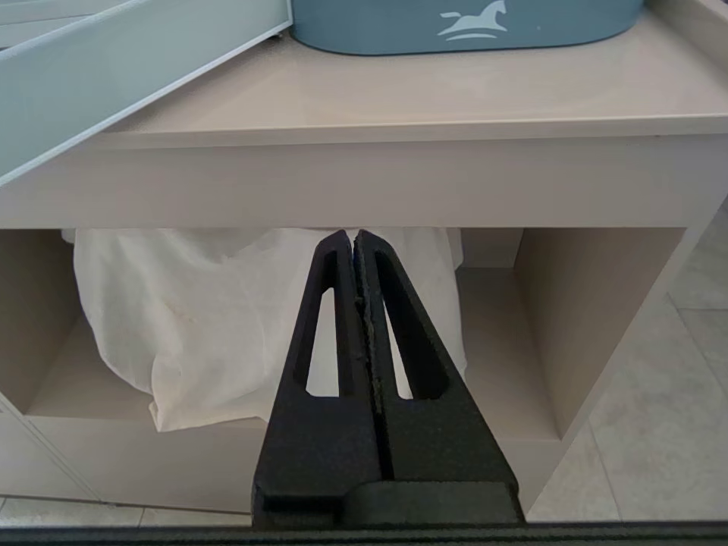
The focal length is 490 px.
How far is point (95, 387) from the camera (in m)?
0.809
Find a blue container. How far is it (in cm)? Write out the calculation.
Pixel: (359, 27)
Endpoints: (293, 27), (630, 27)
Size in pixels = 630 - 293 = 337 px
True size ≈ 29.9 cm
Distance from the camera = focal length * true size / size in pixels = 490 * 29.9 / 337 = 43.5 cm
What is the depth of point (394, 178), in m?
0.387
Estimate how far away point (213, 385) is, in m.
0.726
